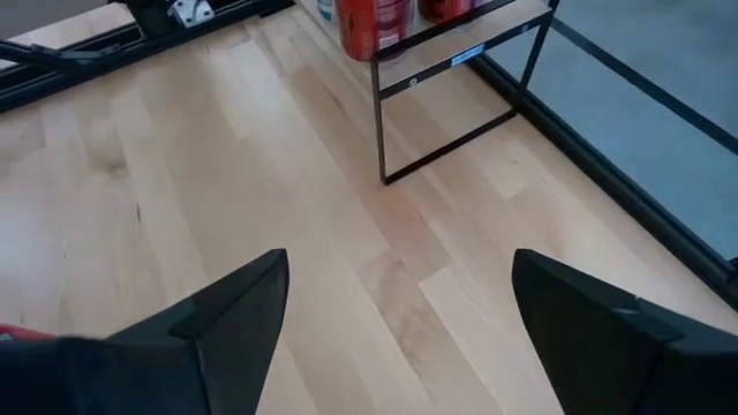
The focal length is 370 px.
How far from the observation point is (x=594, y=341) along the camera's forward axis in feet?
0.250

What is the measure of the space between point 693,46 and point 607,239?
1.903 meters

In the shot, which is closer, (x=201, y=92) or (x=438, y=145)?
(x=438, y=145)

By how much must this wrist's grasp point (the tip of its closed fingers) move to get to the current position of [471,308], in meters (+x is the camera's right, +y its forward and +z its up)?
(0.089, 0.262, -0.080)

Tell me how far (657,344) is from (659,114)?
72.67 inches

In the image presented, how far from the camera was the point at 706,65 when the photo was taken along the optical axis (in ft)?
5.276

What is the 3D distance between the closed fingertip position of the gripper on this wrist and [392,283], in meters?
0.286

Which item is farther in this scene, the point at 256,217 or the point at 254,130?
the point at 254,130

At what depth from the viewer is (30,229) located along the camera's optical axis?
0.452m

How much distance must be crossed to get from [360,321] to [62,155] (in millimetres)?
470

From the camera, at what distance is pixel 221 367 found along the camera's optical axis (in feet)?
0.214

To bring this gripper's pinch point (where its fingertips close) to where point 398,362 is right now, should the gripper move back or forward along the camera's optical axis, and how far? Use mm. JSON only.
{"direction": "forward", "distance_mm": 242}

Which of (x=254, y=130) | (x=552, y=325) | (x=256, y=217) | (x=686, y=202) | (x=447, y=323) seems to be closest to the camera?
(x=552, y=325)

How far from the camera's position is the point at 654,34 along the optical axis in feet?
5.646

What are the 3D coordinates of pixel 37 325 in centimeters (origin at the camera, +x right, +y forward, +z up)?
(-35.0, 39.2, -12.3)

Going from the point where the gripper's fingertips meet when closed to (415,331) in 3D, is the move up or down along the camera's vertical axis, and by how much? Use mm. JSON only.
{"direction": "down", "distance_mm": 100}

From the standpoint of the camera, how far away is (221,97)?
54.1cm

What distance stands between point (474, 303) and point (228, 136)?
0.373m

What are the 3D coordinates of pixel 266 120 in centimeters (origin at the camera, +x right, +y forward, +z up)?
(-14.0, 51.2, 12.0)

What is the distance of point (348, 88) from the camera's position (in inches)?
20.92

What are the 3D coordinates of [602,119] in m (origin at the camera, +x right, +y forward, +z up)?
(0.928, 1.489, 0.356)

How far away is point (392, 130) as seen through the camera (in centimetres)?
48.7

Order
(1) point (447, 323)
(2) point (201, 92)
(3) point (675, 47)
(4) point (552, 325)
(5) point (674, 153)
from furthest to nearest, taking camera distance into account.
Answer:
(3) point (675, 47) > (5) point (674, 153) > (2) point (201, 92) > (1) point (447, 323) > (4) point (552, 325)

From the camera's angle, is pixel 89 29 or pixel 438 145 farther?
pixel 89 29

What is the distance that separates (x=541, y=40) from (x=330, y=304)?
1.167 ft

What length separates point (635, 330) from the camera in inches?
2.59

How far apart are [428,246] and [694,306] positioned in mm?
258
